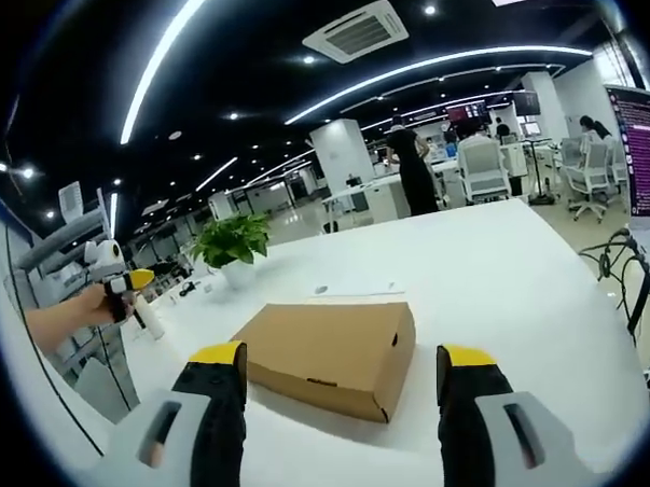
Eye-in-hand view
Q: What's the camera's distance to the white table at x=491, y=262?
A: I'd estimate 0.430 m.
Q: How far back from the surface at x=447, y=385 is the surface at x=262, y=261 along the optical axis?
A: By about 1.207 m.
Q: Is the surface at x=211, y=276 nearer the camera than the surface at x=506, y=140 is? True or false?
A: True
